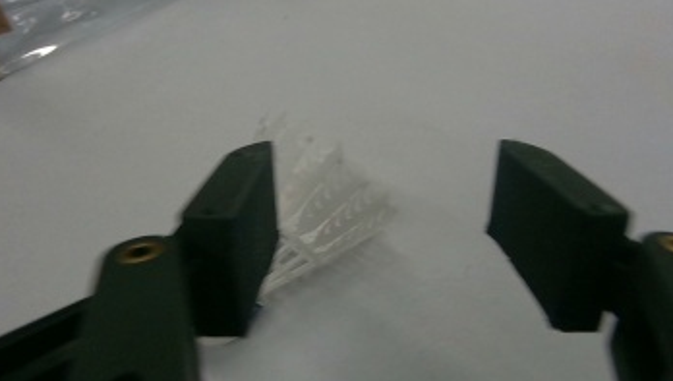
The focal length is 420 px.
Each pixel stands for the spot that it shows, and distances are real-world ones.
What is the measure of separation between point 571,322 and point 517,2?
285 millimetres

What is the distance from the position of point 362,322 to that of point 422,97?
0.446ft

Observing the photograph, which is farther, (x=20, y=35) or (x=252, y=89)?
(x=20, y=35)

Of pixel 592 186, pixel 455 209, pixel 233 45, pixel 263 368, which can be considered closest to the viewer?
pixel 592 186

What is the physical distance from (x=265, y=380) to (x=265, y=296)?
0.031 metres

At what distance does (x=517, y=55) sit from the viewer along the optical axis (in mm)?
255

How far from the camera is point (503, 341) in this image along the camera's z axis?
142 millimetres

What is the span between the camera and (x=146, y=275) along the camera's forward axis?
6.7 cm

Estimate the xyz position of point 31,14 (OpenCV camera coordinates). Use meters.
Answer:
(-0.266, -0.154, 0.374)

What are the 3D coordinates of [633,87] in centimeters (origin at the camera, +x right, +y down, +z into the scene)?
(16.4, -5.6, 22.2)

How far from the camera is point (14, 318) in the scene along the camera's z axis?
0.172 meters

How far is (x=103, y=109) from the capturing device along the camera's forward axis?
0.262 m

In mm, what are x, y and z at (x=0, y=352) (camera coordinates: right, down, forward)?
(-51, 25, 67)

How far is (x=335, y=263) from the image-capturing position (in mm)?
171

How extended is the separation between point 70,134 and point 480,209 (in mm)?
230

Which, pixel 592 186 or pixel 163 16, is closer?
pixel 592 186

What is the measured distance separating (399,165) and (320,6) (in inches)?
7.17

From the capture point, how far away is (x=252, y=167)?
9.3 cm

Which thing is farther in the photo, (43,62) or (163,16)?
(163,16)

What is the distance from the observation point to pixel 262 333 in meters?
0.155

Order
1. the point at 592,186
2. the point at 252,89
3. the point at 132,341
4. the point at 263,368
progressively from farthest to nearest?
the point at 252,89
the point at 263,368
the point at 592,186
the point at 132,341

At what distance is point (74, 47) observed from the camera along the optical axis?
32.1cm

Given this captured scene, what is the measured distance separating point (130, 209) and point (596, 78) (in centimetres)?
25.8
